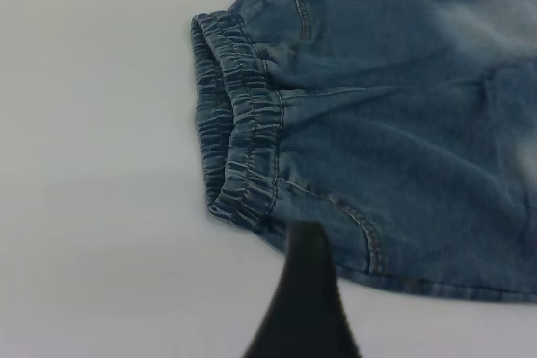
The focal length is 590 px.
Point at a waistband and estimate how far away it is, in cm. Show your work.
Pixel: (238, 109)
Opposite edges: (197, 123), (282, 118)
Apparent span = √((282 - 197)² + (123 - 118)²) = 85 px
True span ≈ 7.5 cm
Distance from the camera = focal length × true span / apparent span = 590 × 7.5 / 85 = 52.1 cm
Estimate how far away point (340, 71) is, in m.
0.557
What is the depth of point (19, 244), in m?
0.450
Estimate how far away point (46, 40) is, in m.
0.586
